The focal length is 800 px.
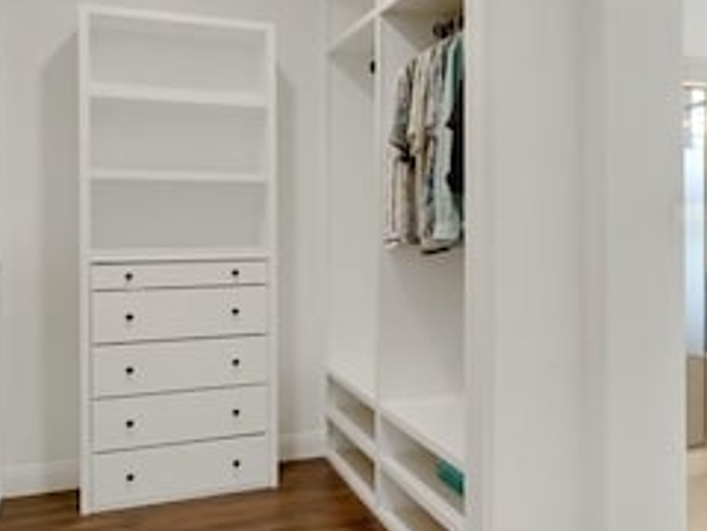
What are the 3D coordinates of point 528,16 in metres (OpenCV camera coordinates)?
(0.52, -0.73, 2.24)

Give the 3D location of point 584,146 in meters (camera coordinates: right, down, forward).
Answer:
(0.70, -0.36, 2.30)

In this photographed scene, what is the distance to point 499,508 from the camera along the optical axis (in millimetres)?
2260

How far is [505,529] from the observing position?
89.3 inches

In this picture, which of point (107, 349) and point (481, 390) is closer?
point (481, 390)

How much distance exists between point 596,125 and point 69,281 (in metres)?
2.54

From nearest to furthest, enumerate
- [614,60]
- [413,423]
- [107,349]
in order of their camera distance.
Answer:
[614,60], [413,423], [107,349]

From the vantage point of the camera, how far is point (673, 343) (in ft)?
7.54

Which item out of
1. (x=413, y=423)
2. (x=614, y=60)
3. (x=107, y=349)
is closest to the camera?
(x=614, y=60)

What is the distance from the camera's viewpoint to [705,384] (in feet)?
12.5

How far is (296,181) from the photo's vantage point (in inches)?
162

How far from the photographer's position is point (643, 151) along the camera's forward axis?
2.24 metres

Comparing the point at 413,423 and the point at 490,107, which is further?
the point at 413,423

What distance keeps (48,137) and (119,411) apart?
1.28 metres

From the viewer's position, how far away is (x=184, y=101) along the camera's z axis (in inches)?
141

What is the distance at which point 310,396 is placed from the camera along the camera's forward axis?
412 cm

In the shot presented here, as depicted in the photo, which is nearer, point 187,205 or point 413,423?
point 413,423

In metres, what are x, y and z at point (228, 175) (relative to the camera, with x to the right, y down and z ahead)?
(-0.51, -0.40, 3.58)

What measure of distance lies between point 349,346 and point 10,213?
1.59 meters

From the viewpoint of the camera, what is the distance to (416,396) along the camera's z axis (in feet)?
10.5

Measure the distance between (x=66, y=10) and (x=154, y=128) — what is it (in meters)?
0.62

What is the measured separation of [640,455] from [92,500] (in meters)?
2.18

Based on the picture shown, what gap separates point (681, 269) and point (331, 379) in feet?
6.71
